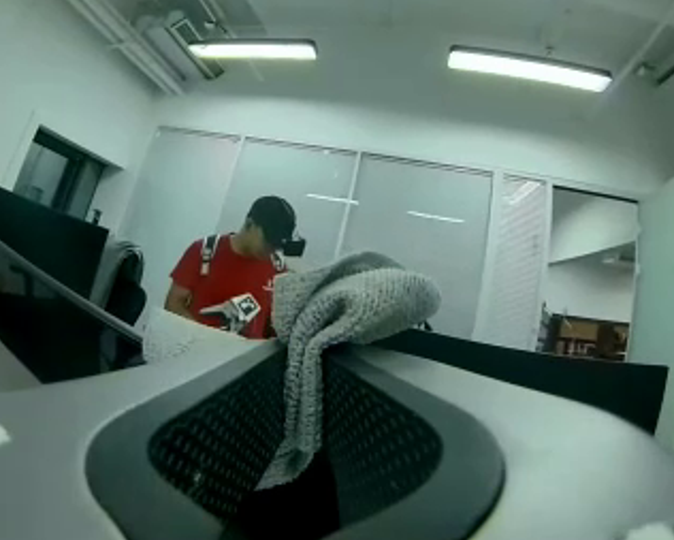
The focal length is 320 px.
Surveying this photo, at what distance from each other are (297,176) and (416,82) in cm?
142.6

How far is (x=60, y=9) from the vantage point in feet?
5.151

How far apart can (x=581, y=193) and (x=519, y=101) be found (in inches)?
38.19

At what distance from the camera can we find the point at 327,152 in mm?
2694

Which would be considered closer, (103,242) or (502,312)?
(103,242)

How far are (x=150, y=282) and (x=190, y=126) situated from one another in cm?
167.5

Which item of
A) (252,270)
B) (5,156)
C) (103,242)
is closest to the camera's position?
(103,242)

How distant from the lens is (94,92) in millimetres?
2293

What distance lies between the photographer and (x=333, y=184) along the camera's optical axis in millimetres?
2668

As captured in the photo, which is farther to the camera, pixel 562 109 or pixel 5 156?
pixel 562 109

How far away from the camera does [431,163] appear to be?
2555mm

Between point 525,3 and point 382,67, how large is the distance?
1.402m

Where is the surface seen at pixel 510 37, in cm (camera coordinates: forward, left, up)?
(224.9, -166.7, 199.3)

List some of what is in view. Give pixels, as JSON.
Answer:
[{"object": "cloth", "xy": [338, 308]}]

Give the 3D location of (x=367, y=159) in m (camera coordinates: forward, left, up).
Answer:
(2.639, -0.279, 0.939)

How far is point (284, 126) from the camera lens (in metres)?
2.771

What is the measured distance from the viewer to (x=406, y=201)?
2578mm

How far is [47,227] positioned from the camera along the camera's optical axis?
0.653 m
